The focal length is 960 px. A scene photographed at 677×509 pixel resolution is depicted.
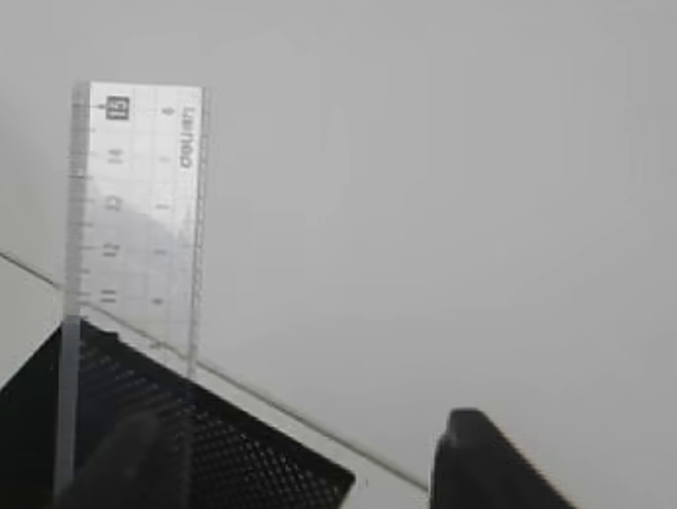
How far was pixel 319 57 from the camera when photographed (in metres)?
0.44

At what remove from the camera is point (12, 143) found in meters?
0.38

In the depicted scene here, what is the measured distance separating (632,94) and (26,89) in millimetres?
280

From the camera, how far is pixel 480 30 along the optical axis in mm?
476

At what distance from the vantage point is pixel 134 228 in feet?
0.67

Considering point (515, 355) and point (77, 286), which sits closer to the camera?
point (77, 286)

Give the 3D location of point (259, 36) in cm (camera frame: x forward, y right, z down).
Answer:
(44.3, -3.7, -10.1)

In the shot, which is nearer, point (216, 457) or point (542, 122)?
point (216, 457)

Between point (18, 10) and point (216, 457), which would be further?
point (18, 10)

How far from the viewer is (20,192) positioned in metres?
0.36

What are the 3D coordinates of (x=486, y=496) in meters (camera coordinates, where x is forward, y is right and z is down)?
(0.095, 0.014, 0.024)

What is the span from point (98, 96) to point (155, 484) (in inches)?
4.51

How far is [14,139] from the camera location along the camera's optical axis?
0.38m

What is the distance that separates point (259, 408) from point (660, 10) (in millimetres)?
327

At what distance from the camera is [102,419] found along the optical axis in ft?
0.70

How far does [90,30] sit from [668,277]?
0.882ft

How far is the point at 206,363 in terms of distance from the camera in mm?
332

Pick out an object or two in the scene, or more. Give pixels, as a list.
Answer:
- short clear flat plastic ruler (132, 245)
